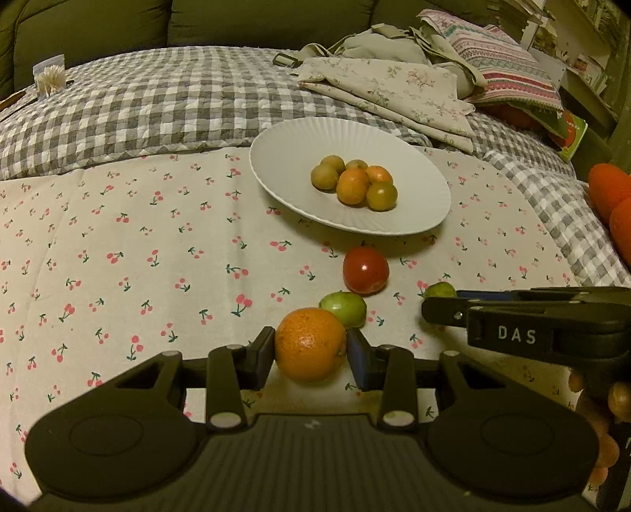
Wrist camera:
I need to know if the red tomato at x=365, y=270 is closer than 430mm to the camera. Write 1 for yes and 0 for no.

1

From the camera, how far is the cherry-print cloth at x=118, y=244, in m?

About 0.222m from the camera.

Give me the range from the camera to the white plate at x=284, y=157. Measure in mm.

Approximately 298mm.

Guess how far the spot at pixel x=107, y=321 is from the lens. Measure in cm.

Looks like 17.8cm.

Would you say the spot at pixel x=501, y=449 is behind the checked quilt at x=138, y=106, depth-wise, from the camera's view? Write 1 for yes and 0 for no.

0

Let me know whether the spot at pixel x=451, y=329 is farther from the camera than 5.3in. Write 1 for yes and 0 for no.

1

